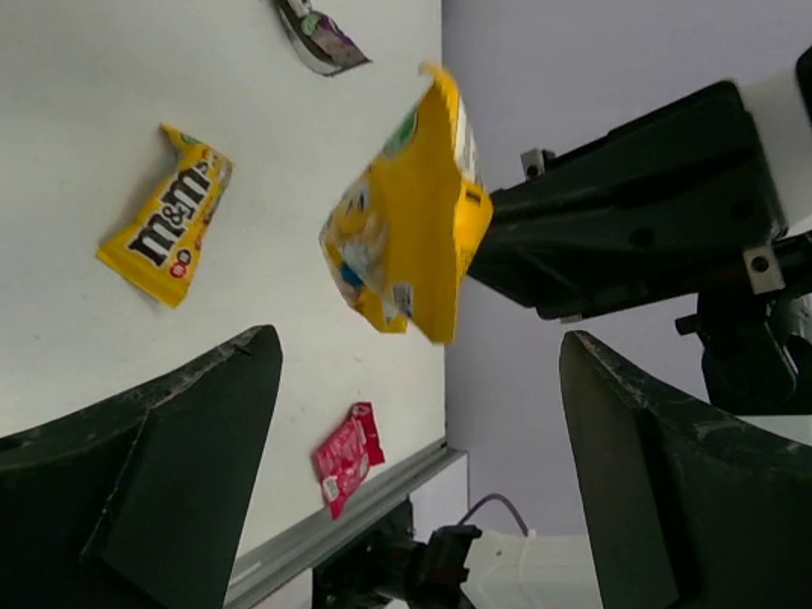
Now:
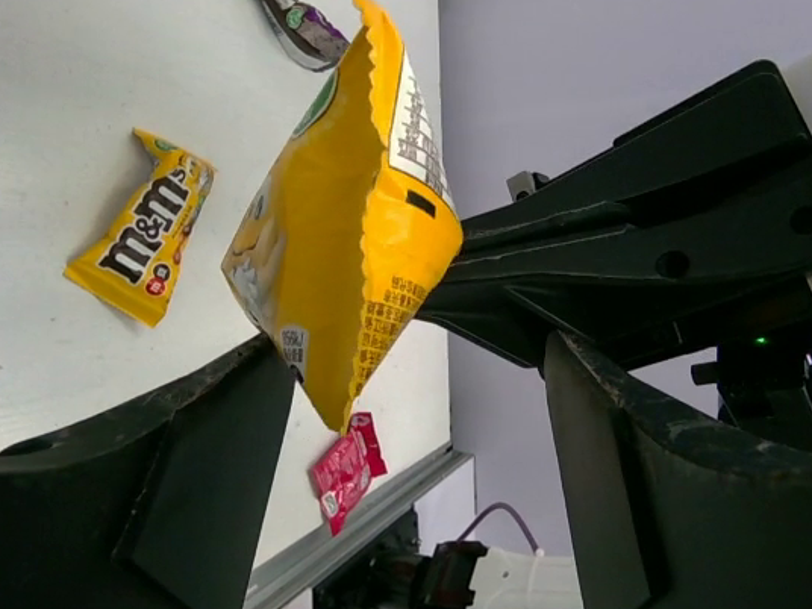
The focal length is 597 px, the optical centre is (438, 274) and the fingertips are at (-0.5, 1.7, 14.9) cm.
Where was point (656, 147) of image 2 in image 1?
[638, 145]
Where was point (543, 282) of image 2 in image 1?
[545, 246]
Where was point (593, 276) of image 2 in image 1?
[582, 244]
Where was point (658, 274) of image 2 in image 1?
[630, 245]
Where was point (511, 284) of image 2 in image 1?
[522, 246]
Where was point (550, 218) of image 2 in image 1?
[553, 199]
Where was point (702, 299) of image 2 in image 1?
[663, 263]
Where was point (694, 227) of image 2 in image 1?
[660, 211]
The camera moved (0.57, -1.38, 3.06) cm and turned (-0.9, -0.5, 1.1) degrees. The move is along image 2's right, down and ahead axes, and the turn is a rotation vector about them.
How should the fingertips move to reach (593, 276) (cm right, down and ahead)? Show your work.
Same point in image 1: (582, 244)
Lens distortion: small
Corrected for the turn = (582, 244) rotated by (0.9, 0.5, -1.1) degrees = (587, 232)
Shift in y = 232 - 276 = -44 px
Pixels from centre = 232 - 274 = -42 px
Depth = (focal length * move down - pixels from centre * move ahead) / shift = (597 * (-1.38) - (-42) * 3.06) / (-44) = (-823.86 - (-128.52)) / (-44) = -695.34 / (-44) = 15.8 cm
Right of the camera = (x - centre x) * depth / focal length = (593 - 438) * 15.8 / 597 = 4.1 cm
Down from the camera = (y - centre y) * depth / focal length = (276 - 274) * 15.8 / 597 = 0.1 cm
From the fingertips = (right, down, depth) - fingertips = (4.1, 0.1, 15.8) - (-0.5, 1.7, 14.9) = (4.6, -1.6, 0.9) cm
Is that point where the fingertips would close? no
